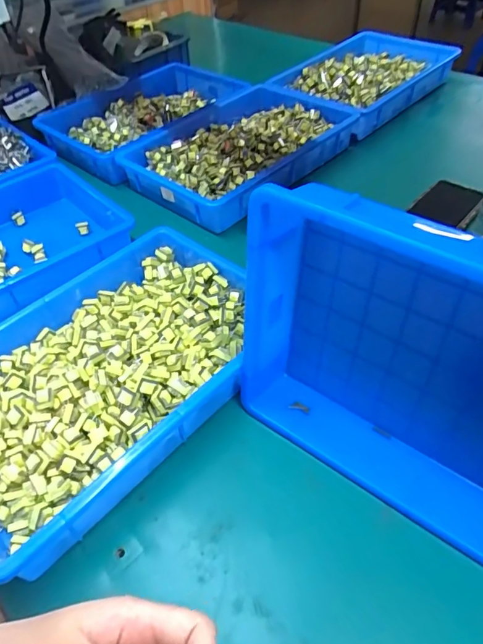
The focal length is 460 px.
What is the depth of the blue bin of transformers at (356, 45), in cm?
96.1
